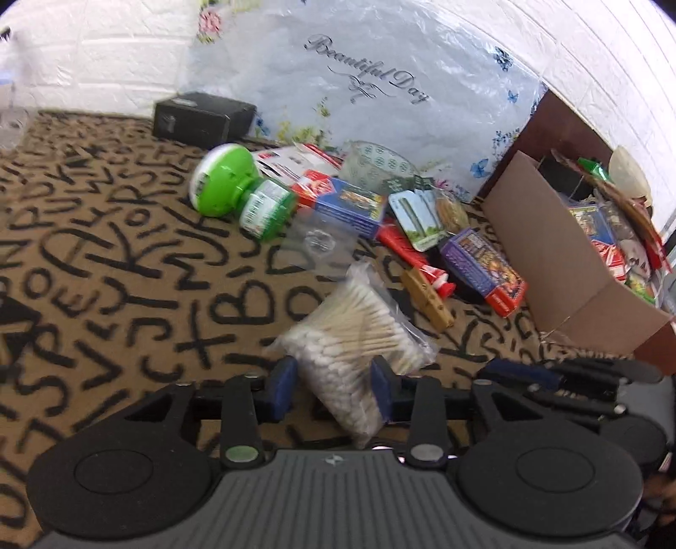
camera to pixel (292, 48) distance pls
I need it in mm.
306 millimetres
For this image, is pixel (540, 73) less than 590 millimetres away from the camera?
yep
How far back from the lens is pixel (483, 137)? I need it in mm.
380 millimetres
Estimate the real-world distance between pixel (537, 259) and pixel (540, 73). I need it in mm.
303 millimetres
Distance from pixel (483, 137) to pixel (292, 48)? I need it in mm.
289 millimetres
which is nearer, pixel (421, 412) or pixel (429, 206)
pixel (421, 412)
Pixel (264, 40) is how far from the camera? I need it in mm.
294 millimetres
